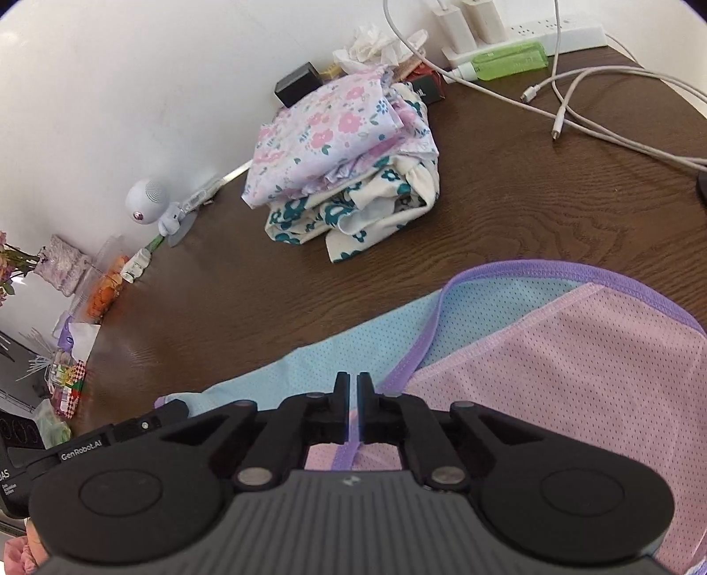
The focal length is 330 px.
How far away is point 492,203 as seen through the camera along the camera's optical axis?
0.207 metres

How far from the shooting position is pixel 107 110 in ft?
1.240

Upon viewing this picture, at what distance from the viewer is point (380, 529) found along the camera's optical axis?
0.138 feet

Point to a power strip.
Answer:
(530, 31)

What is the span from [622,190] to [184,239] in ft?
1.911

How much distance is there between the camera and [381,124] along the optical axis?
0.607ft

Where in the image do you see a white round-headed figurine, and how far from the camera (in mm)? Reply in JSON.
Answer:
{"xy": [150, 204], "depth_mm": 454}

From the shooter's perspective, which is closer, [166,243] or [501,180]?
[501,180]

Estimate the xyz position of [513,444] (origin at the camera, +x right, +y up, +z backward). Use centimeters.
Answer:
(3.9, -3.5, -6.9)

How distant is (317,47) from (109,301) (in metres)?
0.687

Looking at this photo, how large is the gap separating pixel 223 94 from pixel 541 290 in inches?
18.82

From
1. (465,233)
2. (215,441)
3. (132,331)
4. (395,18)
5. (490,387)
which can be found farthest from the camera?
(132,331)

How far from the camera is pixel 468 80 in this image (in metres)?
0.287

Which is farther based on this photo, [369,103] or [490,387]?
[369,103]

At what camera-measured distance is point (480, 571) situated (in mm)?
32

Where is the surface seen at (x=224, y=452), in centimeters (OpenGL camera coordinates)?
(-2.9, -3.4, -6.5)

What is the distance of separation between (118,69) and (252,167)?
1.253 feet

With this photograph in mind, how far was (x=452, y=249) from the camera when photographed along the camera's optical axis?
0.208 m

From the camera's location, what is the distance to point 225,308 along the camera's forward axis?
1.048 ft
